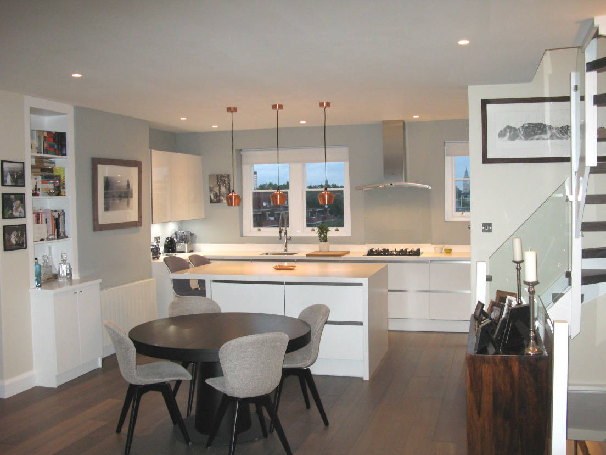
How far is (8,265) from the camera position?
4773 millimetres

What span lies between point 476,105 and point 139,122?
3834mm

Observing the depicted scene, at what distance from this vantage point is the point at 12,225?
4812mm

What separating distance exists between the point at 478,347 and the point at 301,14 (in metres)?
2.06

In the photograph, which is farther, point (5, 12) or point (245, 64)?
point (245, 64)

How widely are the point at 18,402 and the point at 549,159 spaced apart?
16.6 feet

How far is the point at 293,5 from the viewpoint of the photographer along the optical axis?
2.87m

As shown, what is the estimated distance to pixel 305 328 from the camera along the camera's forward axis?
3814 mm

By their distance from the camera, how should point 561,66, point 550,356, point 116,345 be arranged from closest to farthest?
point 550,356, point 116,345, point 561,66

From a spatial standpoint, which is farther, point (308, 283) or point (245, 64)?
point (308, 283)

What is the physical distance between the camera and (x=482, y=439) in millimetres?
2799

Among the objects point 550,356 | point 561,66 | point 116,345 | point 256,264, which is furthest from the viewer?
point 256,264

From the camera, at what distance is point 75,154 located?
5.56 metres

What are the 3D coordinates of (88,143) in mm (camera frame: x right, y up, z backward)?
(-2242, 873, -5715)

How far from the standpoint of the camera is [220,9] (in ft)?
9.54

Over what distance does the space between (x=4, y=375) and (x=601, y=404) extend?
5.11 meters

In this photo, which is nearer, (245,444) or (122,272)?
(245,444)

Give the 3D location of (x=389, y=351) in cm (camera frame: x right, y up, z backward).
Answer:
(92, -132, -584)

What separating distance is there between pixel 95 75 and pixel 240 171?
3915 mm

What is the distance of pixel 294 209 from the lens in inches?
314

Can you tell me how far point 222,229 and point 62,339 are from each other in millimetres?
3433

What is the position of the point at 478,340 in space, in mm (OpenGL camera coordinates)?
(959, -615, -2984)

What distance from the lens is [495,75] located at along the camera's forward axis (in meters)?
4.64
